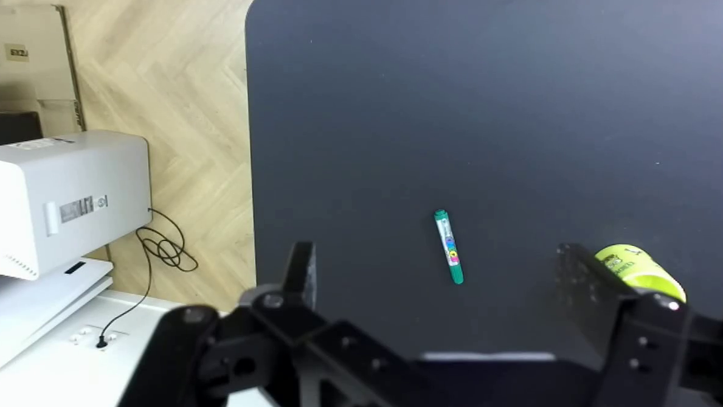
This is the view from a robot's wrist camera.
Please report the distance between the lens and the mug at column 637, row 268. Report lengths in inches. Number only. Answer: 21.6
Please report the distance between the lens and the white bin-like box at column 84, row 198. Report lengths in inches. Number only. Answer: 53.7
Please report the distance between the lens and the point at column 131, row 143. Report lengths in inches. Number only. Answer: 59.5
